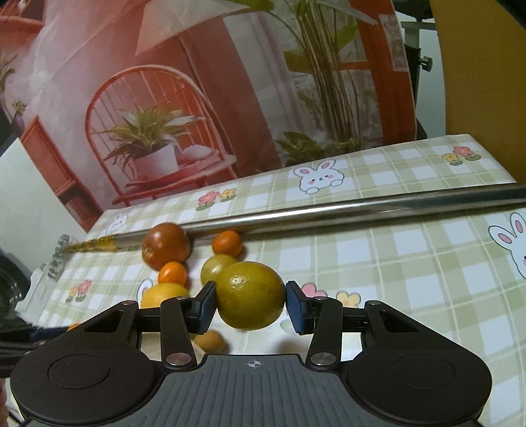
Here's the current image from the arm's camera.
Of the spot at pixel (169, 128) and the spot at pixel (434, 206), the spot at pixel (169, 128) is higher.
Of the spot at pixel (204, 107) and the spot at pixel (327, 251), the spot at pixel (204, 107) is higher.
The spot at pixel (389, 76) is 84 millimetres above the tabletop.
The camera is 207 millimetres above the tabletop.
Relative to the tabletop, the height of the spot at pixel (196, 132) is 68 millimetres.
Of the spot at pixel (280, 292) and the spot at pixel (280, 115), the spot at pixel (280, 115) is lower.
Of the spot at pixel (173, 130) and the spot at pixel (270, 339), the spot at pixel (270, 339) is lower.
